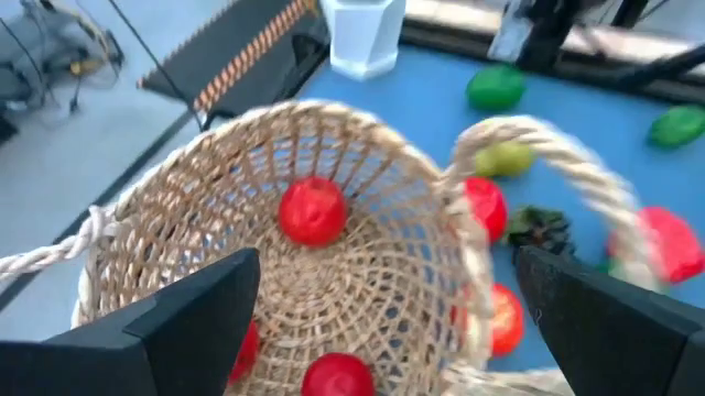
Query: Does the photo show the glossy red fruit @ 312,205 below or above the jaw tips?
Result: above
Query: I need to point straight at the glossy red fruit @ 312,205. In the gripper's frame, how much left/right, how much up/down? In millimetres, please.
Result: 58 mm to the left / 81 mm down
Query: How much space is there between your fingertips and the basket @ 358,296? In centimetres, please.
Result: roughly 32 cm
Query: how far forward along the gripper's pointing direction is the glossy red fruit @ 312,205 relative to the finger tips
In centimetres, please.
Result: roughly 27 cm
